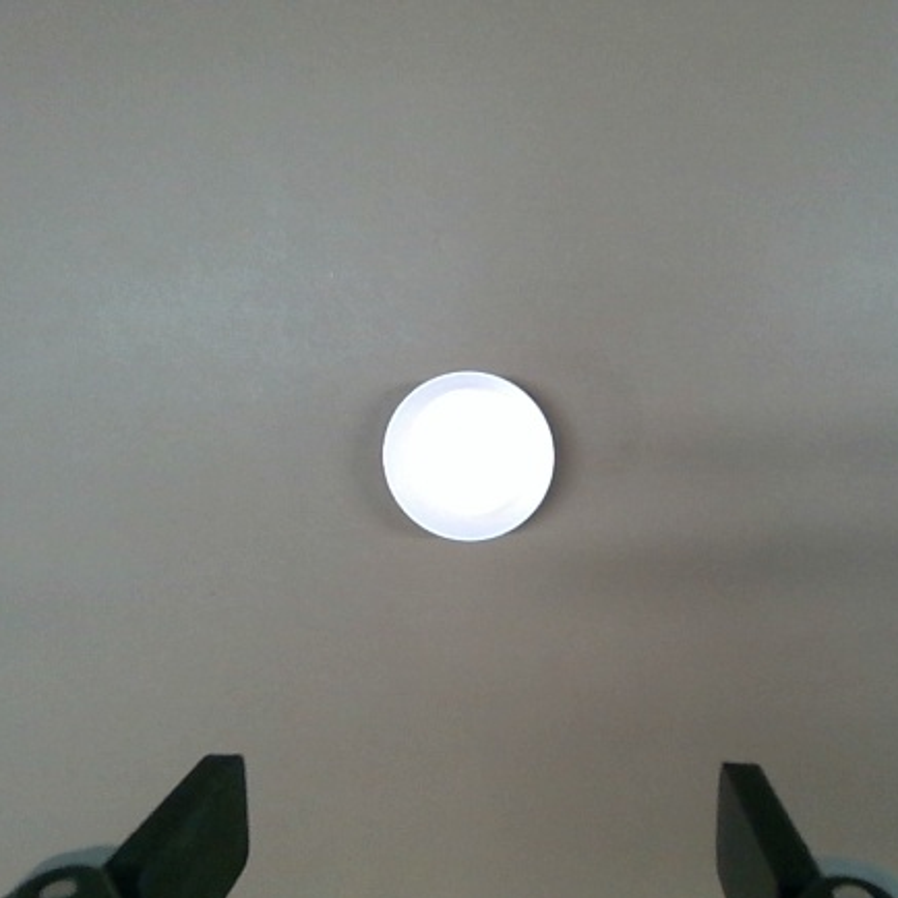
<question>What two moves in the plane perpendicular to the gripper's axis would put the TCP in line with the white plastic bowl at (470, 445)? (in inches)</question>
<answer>Go 1.5 in left and 2.7 in up.</answer>
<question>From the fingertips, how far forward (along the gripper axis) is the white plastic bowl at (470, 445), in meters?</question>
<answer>0.441 m more.</answer>
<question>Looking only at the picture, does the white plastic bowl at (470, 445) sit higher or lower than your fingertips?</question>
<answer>In the picture, the white plastic bowl at (470, 445) appears higher than the fingertips.</answer>
